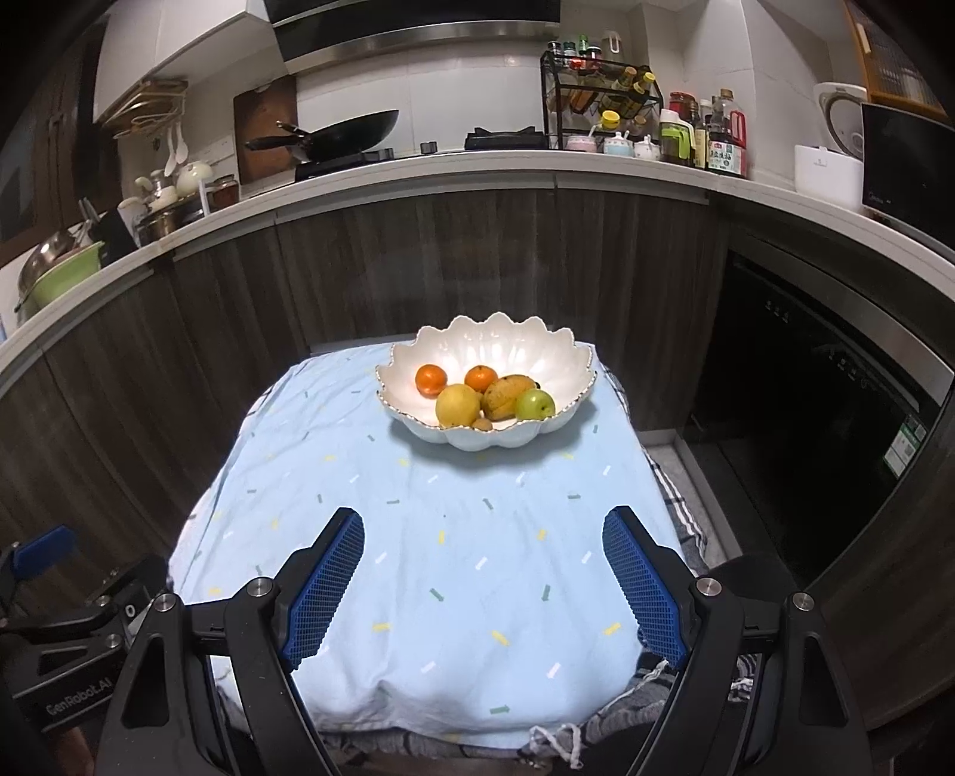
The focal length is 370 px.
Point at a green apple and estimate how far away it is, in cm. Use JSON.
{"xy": [535, 405], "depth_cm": 41.9}
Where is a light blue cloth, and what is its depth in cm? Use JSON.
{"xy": [482, 621], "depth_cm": 26.5}
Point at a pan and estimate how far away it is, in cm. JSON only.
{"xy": [353, 135], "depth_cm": 69.6}
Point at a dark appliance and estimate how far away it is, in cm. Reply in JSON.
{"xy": [797, 437], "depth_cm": 49.5}
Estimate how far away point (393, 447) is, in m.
0.446
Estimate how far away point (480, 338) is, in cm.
57.4
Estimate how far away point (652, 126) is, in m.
0.739
